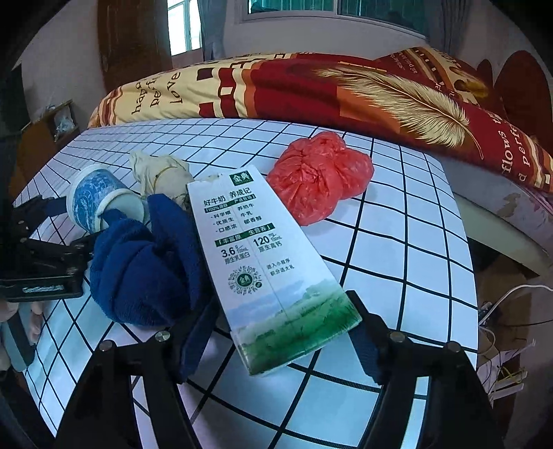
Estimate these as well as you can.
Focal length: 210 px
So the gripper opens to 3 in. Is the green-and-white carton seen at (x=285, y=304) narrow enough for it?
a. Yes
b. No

a

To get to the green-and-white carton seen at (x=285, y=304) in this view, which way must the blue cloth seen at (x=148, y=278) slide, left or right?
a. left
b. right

b

